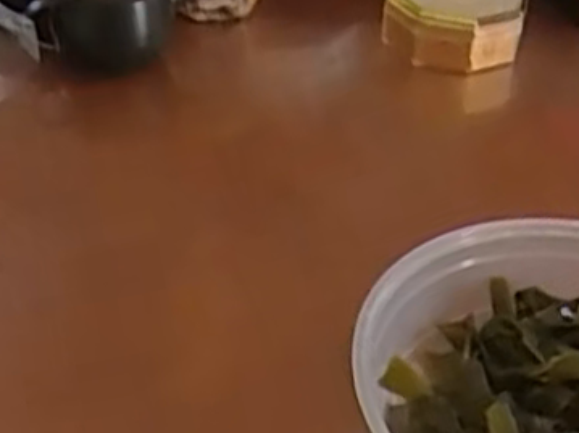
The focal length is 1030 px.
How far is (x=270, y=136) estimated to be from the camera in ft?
3.133

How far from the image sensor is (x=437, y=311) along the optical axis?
60.0 cm

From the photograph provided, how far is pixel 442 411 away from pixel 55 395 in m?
0.200

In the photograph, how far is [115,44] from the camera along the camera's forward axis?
2.836 ft

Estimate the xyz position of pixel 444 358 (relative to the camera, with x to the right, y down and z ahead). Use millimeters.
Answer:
(89, 81, 594)

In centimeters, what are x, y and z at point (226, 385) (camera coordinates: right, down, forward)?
(-3.4, 9.2, 57.1)

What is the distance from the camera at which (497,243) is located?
23.54 inches

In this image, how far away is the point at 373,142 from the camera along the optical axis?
956 mm

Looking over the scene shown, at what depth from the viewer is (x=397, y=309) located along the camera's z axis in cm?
56.9

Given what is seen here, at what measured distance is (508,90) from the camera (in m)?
0.916

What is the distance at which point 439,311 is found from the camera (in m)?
0.601

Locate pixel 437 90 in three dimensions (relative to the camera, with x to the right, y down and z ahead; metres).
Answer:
(0.134, -0.114, 0.921)

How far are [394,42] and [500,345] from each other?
1.312 ft

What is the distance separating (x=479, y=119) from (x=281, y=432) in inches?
18.72

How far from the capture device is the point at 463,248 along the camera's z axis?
0.594 metres
